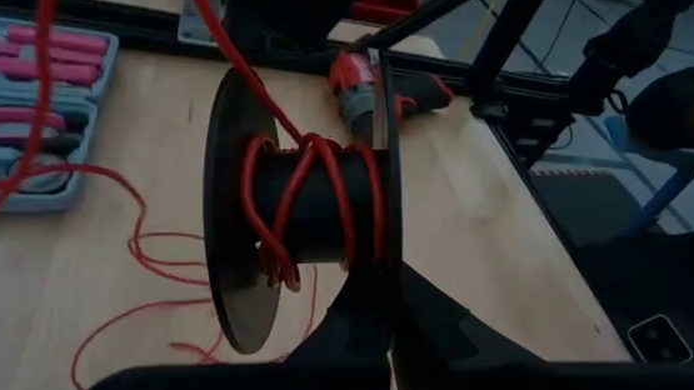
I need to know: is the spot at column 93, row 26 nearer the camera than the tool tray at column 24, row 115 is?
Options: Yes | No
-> No
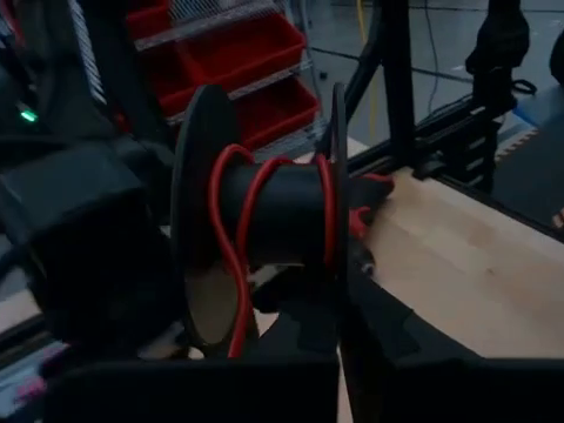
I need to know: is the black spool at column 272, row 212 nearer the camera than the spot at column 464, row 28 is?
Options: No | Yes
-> Yes
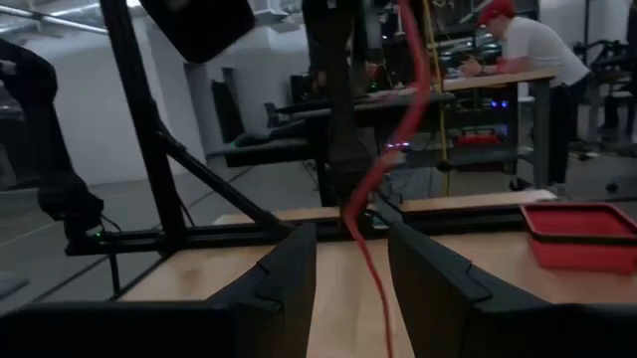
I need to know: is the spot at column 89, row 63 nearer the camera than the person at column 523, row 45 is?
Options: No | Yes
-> No
